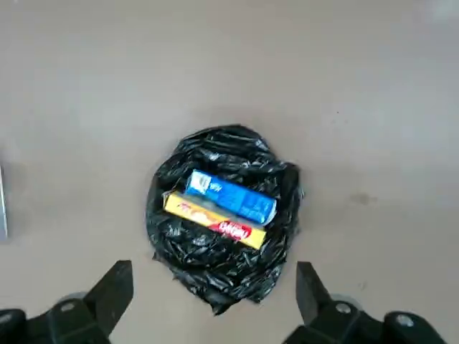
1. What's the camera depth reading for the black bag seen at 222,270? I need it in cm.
62.2cm
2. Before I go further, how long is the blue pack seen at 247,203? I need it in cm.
18.4cm
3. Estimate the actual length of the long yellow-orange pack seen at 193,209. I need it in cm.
20.6cm
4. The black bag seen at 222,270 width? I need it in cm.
32.6cm
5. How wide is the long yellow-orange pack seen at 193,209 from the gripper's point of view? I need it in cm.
4.2cm
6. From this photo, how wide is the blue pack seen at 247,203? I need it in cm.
5.2cm
